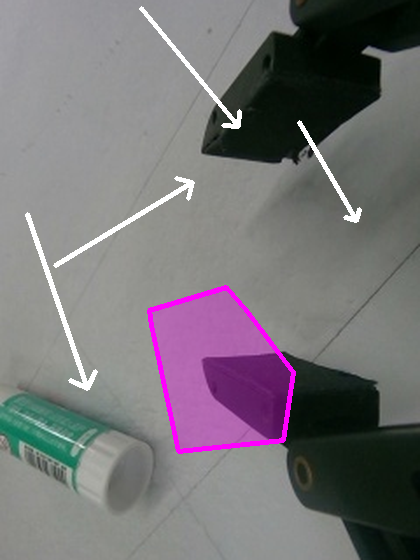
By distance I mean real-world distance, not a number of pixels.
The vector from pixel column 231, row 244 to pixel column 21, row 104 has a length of one hundred fifty-five millimetres.
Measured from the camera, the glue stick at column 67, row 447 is one hundred thirty-five millimetres away.
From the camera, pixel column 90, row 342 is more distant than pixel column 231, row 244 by thirty-five millimetres.
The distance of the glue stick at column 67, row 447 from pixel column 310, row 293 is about one hundred two millimetres.
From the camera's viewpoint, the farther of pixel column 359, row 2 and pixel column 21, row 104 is pixel column 21, row 104.
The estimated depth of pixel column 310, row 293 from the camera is one hundred sixteen millimetres.
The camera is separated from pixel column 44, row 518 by one hundred seventy-eight millimetres.
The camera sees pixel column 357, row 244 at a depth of one hundred nine millimetres.
